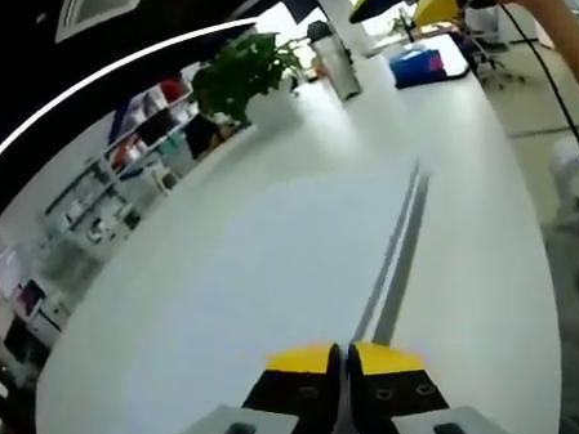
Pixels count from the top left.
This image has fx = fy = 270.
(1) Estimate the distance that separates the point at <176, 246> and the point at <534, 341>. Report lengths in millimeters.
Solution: roughly 518mm
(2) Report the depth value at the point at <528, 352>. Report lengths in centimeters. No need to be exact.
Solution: roughly 8cm
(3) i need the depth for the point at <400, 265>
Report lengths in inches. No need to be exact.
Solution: roughly 7in
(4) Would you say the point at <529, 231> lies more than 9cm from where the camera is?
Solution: yes
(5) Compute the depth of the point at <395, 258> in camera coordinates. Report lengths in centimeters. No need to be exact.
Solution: roughly 17cm
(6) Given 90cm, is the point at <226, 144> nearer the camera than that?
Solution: no
